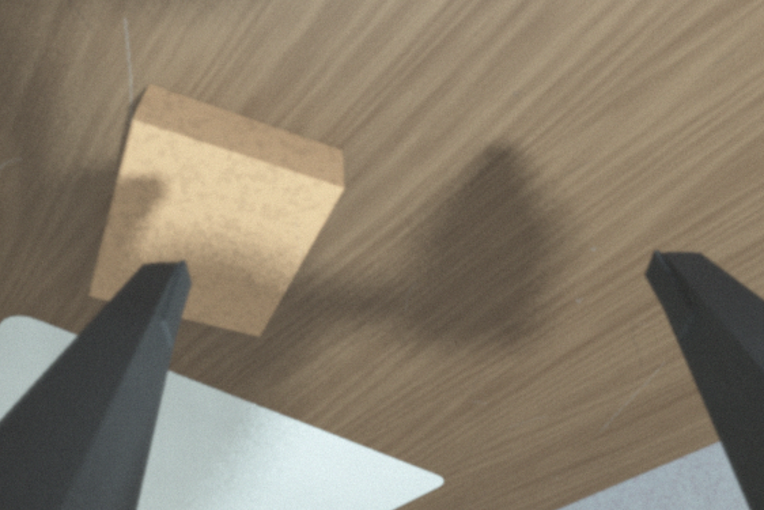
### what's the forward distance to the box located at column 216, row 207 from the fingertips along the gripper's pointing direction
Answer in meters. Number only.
0.061

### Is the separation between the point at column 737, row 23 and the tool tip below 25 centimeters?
Yes.

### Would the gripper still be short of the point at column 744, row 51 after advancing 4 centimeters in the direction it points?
Yes.

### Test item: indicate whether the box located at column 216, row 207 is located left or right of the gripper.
left

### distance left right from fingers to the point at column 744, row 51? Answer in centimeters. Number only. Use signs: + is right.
+10.9

